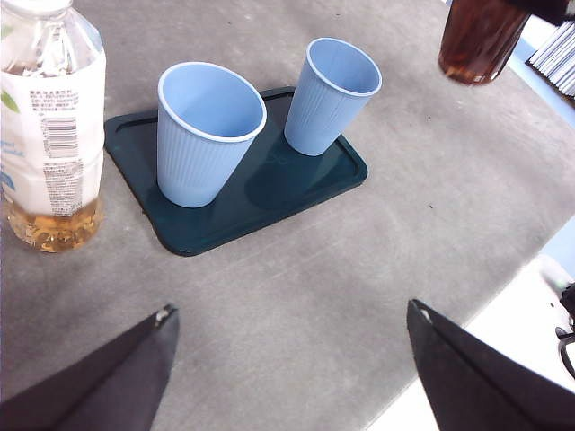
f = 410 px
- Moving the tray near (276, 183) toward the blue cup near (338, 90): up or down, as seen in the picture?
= up
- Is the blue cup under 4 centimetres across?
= no
